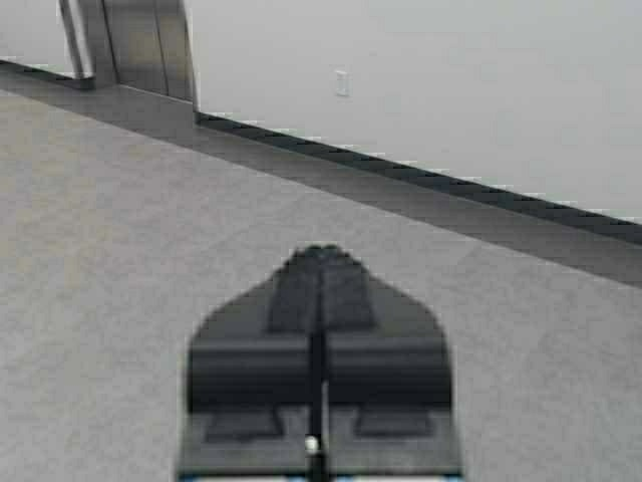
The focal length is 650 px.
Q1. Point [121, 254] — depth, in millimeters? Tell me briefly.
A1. The camera is separated from point [121, 254] by 2418 mm.

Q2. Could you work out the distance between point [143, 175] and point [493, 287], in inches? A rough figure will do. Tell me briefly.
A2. The real-world distance between point [143, 175] and point [493, 287] is approximately 70 in.

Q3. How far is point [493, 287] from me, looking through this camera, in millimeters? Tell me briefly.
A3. In this image, the depth of point [493, 287] is roughly 2161 mm.

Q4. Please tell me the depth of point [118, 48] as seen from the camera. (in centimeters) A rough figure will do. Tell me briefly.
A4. The z-distance from the camera to point [118, 48] is 426 cm.

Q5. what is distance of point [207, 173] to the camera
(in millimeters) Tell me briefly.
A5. The range from the camera to point [207, 173] is 3064 mm.

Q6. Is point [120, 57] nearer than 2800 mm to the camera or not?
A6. No.

